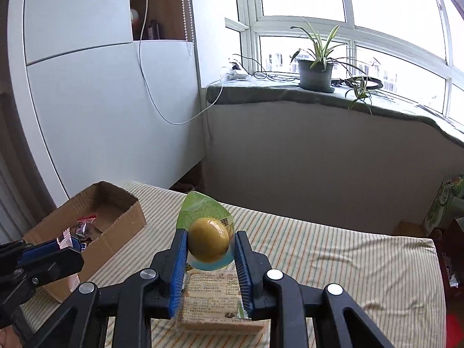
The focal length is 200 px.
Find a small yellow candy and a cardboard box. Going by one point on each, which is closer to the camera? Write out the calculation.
Small yellow candy: pixel (208, 238), depth ≈ 11.0 cm
Cardboard box: pixel (99, 201), depth ≈ 45.7 cm
Depths: 11.0 < 45.7
Closer to the camera: small yellow candy
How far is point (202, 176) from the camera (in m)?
0.996
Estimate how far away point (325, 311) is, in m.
0.057
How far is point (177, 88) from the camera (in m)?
0.660
